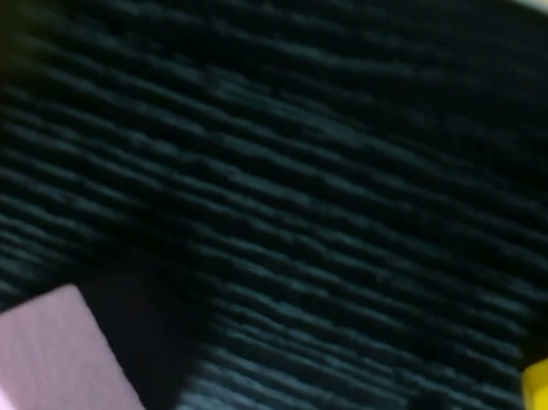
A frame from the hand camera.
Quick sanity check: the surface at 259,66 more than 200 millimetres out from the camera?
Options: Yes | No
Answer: No
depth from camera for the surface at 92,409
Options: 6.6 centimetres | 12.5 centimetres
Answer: 12.5 centimetres
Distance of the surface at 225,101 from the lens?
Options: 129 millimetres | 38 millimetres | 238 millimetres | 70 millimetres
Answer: 129 millimetres
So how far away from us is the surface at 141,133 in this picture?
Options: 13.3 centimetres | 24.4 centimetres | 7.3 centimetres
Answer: 13.3 centimetres
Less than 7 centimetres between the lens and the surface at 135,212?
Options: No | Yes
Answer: No
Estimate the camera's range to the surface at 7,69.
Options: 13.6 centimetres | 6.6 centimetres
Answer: 13.6 centimetres
